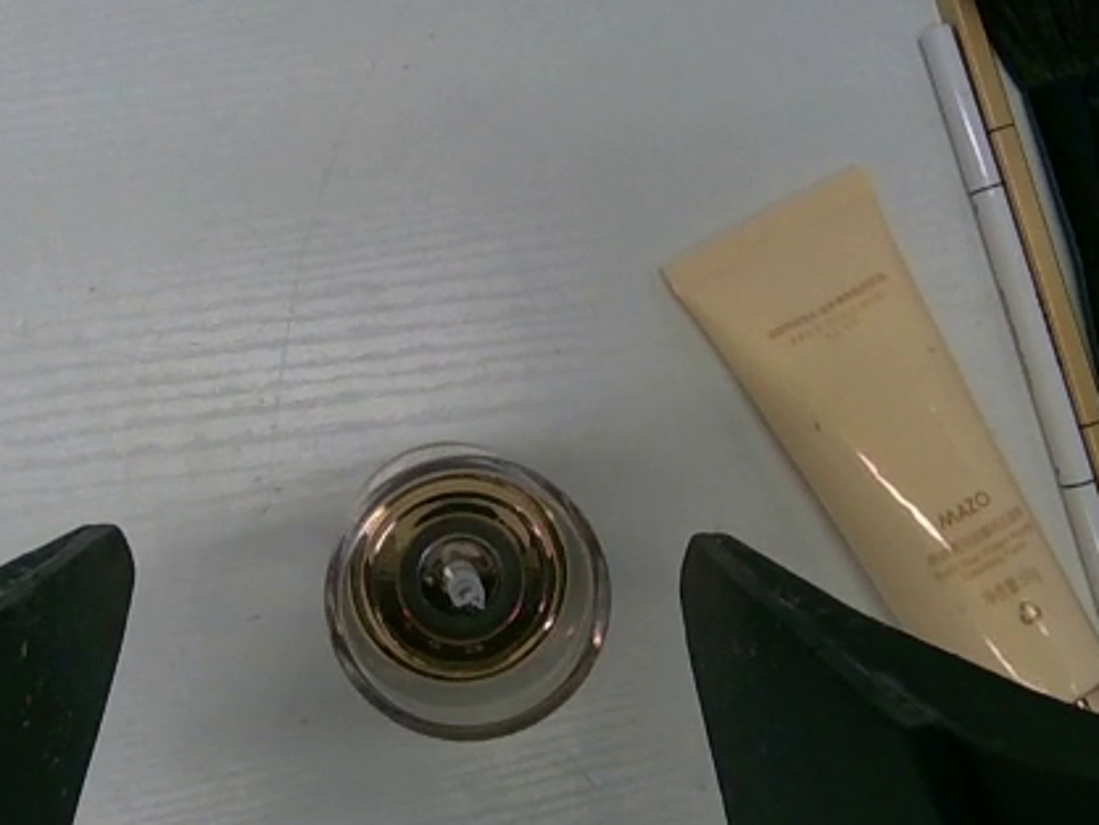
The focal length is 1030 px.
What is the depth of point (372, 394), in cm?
23.7
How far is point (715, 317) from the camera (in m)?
0.235
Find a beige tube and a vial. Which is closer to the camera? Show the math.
Beige tube: pixel (807, 301), depth ≈ 23.3 cm
Vial: pixel (467, 589), depth ≈ 13.6 cm
Depths: 13.6 < 23.3
Closer to the camera: vial
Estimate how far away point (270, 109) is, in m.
0.237
